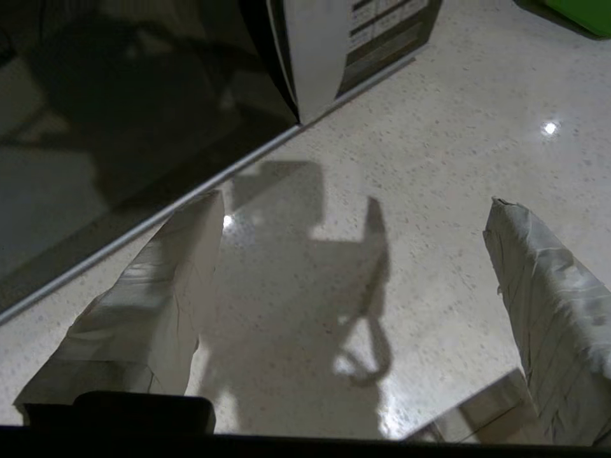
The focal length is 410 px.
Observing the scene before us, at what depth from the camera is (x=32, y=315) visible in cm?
31.4

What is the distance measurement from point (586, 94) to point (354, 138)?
0.21 metres

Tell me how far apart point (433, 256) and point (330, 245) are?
0.264 ft

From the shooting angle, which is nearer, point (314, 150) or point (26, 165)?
point (26, 165)

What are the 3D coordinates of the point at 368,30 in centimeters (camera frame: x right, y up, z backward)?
(3.9, 12.2, -25.0)

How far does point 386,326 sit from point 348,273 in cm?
4.8

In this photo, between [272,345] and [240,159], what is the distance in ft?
0.46

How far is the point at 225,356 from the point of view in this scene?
303mm

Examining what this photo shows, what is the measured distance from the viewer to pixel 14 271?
0.25m

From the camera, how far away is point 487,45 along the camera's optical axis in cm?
36.4

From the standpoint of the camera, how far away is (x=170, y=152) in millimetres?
244

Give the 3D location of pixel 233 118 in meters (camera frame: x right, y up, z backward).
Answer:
(-0.044, 0.068, -0.252)

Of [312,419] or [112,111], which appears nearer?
[112,111]

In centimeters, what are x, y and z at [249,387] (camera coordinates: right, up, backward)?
(-4.1, -11.5, -29.7)

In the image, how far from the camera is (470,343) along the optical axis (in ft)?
0.98

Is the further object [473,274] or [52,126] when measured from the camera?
[473,274]

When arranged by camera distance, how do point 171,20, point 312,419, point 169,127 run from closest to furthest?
point 171,20, point 169,127, point 312,419

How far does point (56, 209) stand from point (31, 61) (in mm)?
96

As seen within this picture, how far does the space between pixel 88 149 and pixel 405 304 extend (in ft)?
0.76

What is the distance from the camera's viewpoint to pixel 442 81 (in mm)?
355

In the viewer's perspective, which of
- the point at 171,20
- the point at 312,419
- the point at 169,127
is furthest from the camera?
the point at 312,419

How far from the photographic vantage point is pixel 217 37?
0.20 m

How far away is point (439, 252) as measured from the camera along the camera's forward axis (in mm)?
318
